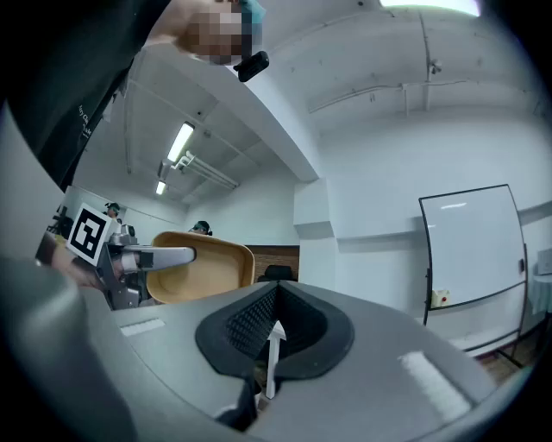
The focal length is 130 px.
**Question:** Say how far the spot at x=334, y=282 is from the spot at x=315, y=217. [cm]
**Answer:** The actual distance between the spot at x=334, y=282 and the spot at x=315, y=217 is close to 66.7 cm.

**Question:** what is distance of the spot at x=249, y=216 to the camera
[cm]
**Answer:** From the lens, the spot at x=249, y=216 is about 228.5 cm away.

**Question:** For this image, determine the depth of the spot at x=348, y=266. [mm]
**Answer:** The camera is separated from the spot at x=348, y=266 by 1225 mm.

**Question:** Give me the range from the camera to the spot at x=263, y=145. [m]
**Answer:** The spot at x=263, y=145 sits 2.191 m from the camera.

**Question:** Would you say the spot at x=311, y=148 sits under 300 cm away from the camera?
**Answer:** yes

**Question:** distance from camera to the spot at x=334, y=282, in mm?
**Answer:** The depth of the spot at x=334, y=282 is 1105 mm.

